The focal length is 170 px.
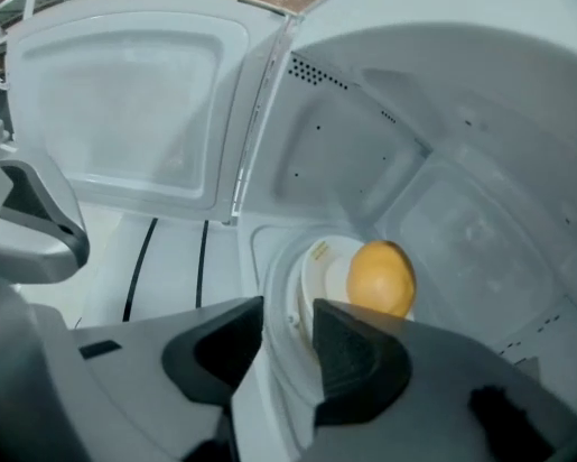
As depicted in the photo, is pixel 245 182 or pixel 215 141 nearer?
pixel 215 141

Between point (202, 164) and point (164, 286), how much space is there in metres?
0.140

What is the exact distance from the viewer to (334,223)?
0.267 metres

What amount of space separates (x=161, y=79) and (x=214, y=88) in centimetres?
4.9

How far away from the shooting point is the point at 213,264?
7.79 inches

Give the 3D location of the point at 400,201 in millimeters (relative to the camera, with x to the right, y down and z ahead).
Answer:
(204, -50, 270)

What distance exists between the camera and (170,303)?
15.2 centimetres

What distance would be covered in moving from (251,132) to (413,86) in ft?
0.581

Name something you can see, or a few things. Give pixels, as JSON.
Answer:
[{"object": "white plate", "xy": [309, 290]}, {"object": "orange", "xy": [382, 277]}]

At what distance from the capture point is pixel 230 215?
220 millimetres

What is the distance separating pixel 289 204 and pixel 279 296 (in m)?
0.117

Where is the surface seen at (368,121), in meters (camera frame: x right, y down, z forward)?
(0.088, -0.118, 0.152)

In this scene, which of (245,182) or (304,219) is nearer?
(245,182)

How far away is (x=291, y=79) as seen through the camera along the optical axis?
0.107 metres

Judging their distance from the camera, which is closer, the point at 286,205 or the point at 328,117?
the point at 328,117

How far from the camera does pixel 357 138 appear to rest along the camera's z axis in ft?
0.552

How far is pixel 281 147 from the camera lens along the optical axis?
0.156m

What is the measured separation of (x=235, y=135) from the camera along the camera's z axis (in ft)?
0.467
